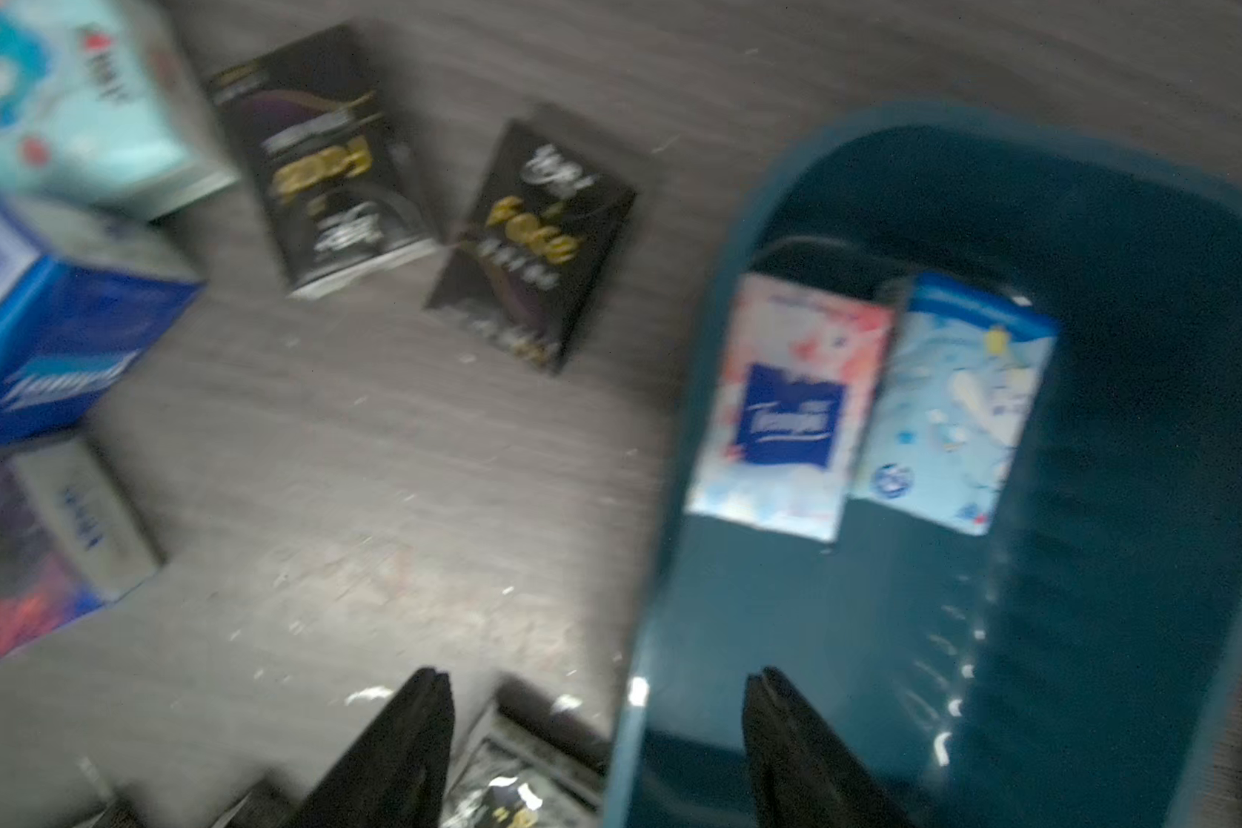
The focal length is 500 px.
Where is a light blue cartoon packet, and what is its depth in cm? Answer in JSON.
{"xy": [971, 355], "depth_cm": 15.6}
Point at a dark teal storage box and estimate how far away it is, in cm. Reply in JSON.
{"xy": [1020, 664], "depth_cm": 18.3}
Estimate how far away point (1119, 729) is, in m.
0.152
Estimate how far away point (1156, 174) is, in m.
0.120
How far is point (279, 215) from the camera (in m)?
0.148
